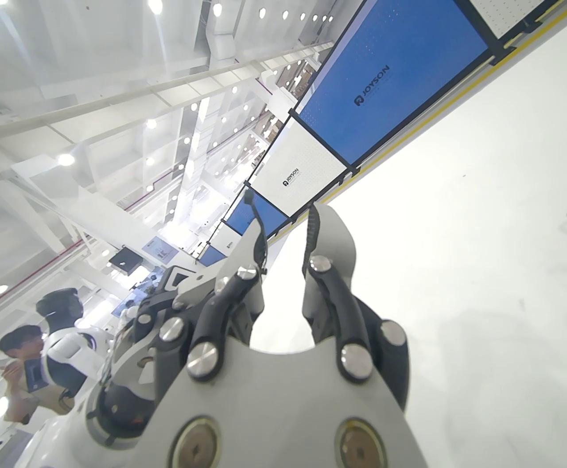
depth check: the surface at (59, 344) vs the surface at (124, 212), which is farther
The surface at (124, 212)
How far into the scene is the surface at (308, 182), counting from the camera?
~2.75 m
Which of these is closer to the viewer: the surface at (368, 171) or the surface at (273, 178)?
The surface at (368, 171)
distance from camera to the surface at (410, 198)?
~0.32 m
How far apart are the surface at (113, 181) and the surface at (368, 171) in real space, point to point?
~7.24 m
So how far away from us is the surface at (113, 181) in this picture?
~5.94 m
